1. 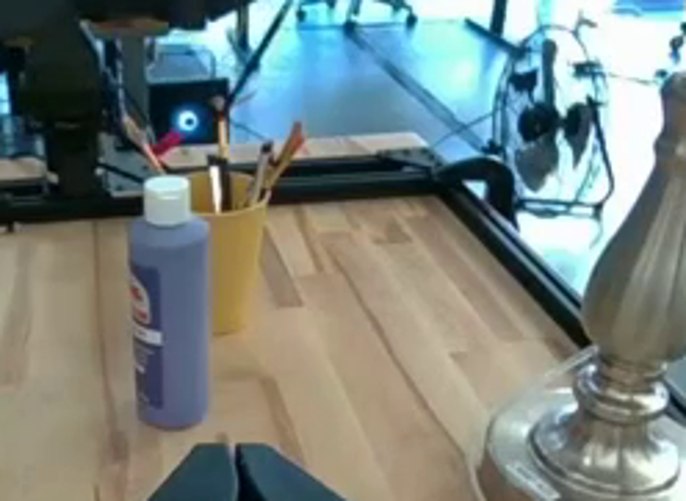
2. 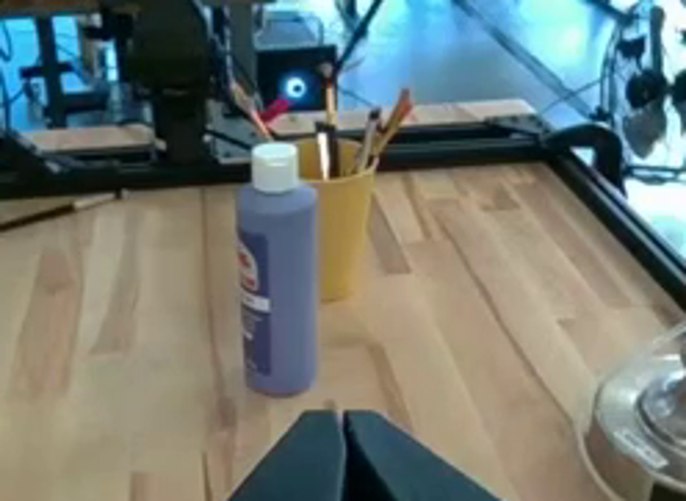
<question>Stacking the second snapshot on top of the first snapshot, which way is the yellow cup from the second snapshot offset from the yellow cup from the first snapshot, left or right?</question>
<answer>Right.</answer>
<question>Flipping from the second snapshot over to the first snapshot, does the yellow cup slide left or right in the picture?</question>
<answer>Left.</answer>
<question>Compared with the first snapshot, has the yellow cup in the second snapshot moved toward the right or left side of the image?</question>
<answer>Right.</answer>
